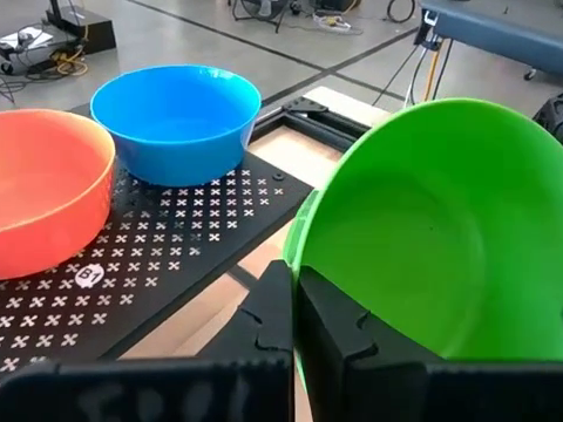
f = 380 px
Input: Depth to the spot at <40, 49>, please.
Output: 2.506 m
Input: Depth reading at the spot at <520, 210>?
Output: 0.151 m
Input: Which object, the spot at <124, 272> or the spot at <476, 324>, has more distance to the camera?
Output: The spot at <124, 272>
